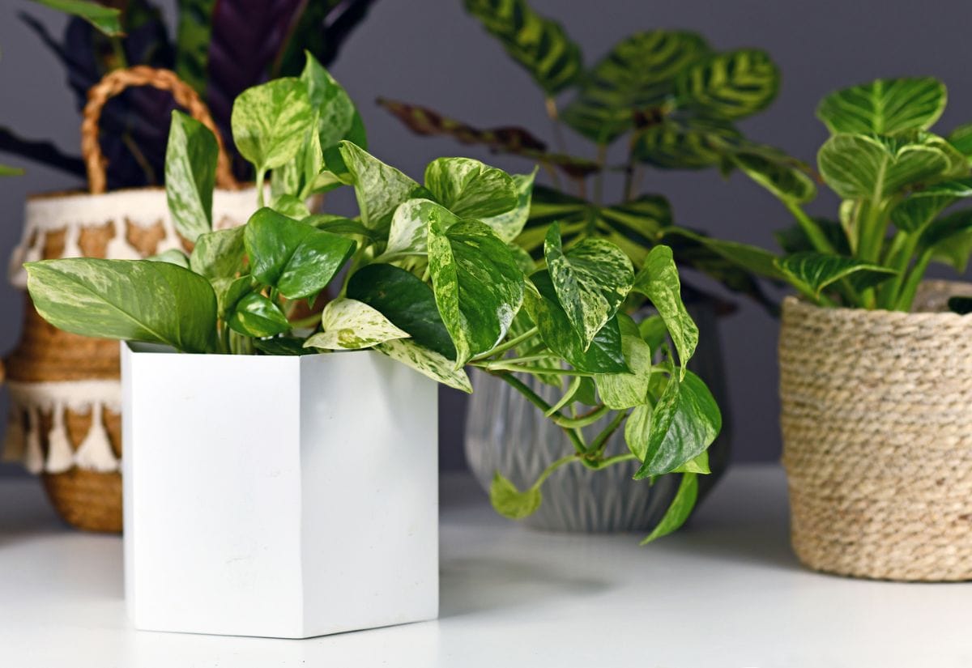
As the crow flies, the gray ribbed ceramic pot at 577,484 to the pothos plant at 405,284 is 269 millimetres.
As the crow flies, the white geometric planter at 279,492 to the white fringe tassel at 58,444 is 245 millimetres.
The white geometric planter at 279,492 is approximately 141 millimetres in width.
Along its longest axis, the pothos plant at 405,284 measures 298 millimetres.
